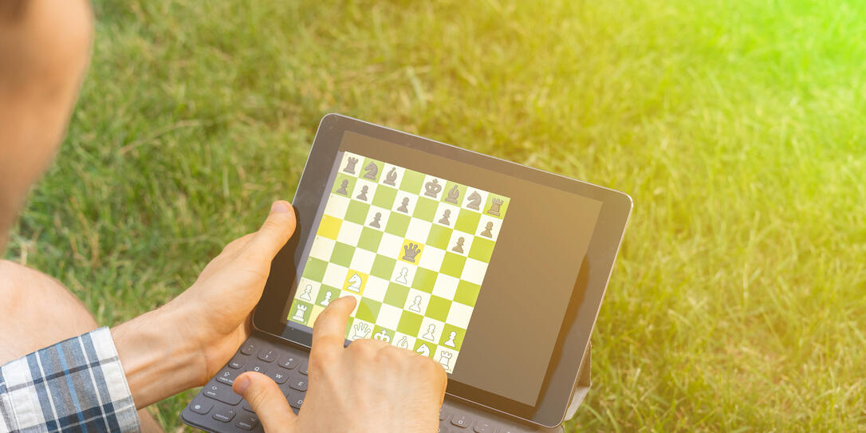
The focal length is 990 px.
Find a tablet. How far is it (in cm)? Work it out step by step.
Location: (449, 262)
Edges: (293, 202), (596, 314)
Apparent size = √((596 − 293)² + (314 − 202)²) = 323 px
Real size ≈ 24.8 cm
Depth = focal length × real size ÷ apparent size = 990 × 24.8 ÷ 323 = 76.0 cm
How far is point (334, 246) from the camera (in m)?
0.778
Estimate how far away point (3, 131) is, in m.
0.442
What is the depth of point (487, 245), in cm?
76.0
